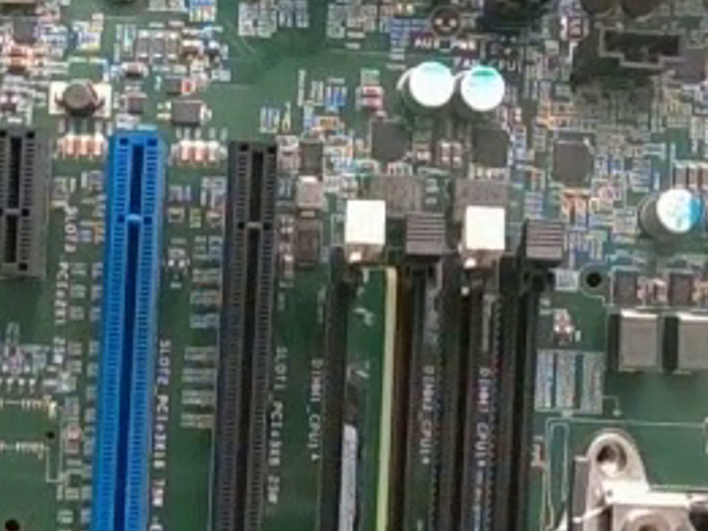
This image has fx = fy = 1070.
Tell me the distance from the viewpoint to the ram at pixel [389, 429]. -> Looks like 19.0 cm.
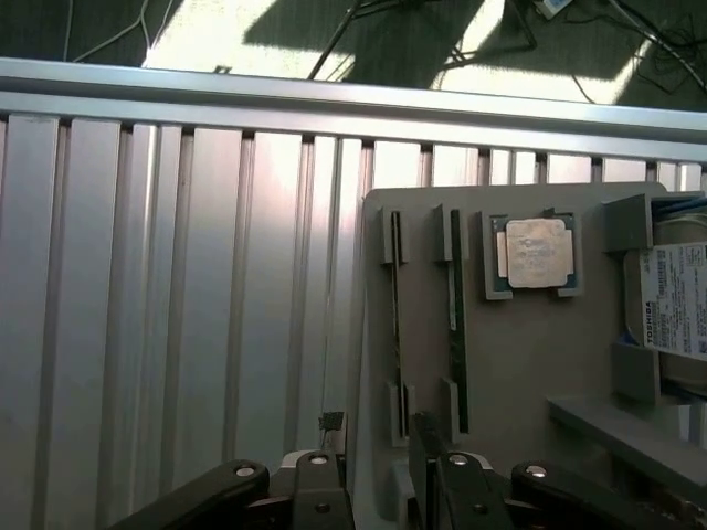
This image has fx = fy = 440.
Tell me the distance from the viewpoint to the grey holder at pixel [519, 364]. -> Looks like 28.5 cm.
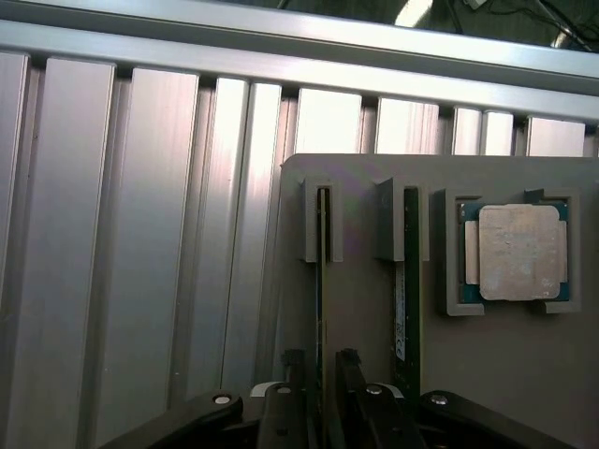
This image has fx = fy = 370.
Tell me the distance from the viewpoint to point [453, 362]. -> Looks like 17.5 cm.
